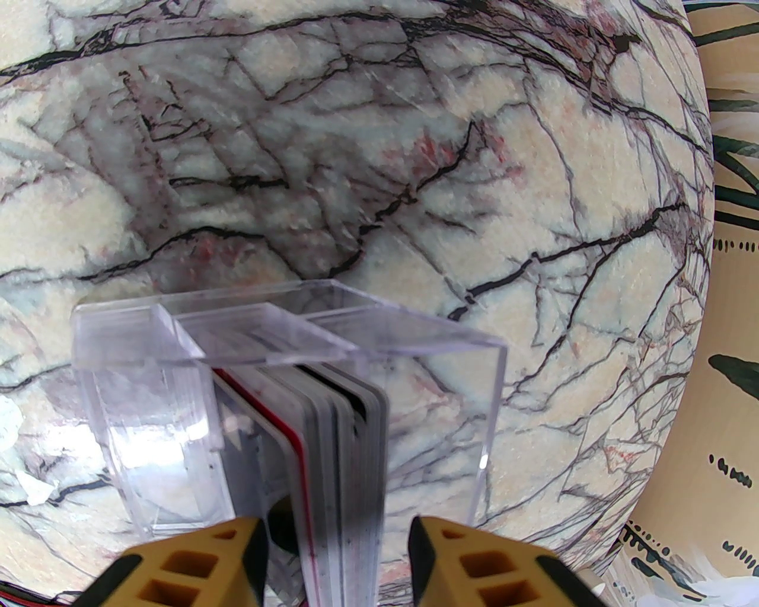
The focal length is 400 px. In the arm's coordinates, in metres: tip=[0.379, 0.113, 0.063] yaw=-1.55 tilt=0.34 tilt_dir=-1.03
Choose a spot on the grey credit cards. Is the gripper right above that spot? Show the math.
Grey credit cards: pixel (344, 427)
Going straight down, the gripper lands at: (351, 504)
Gap right in the image: about -0.002 m
Gap up in the image: about 0.028 m
Image right, in the arm's axes = (cos(yaw), sin(yaw)) = (cos(-1.55), sin(-1.55)) = (0.021, -1.000)
Image up, in the arm's axes = (-sin(yaw), cos(yaw)) = (1.000, 0.021)
Move = gap right * image right + gap up * image up = -0.002 * (0.021, -1.000) + 0.028 * (1.000, 0.021) = (0.028, 0.003) m
Target = tip + move = (0.379, 0.113) + (0.028, 0.003) = (0.407, 0.116) m
Distance to move = sqrt(0.028^2 + 0.003^2) = 0.028 m
Lined up (within 0.02 m)? 0.028 >= 0.02, so no
